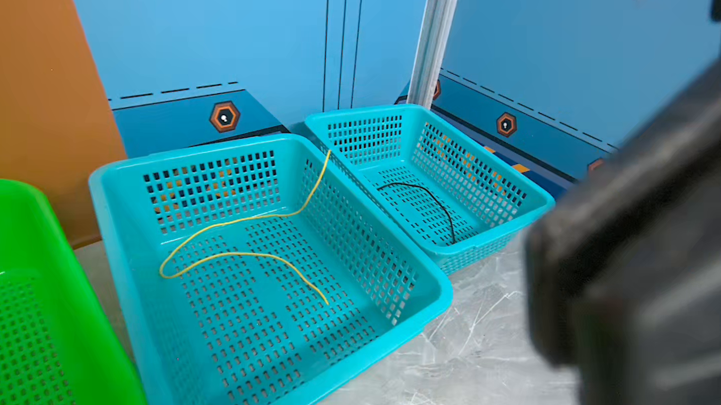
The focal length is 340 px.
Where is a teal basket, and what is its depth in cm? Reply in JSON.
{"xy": [244, 348], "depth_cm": 36.5}
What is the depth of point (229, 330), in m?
0.38
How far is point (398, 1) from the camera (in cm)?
63.0
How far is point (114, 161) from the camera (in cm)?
43.5
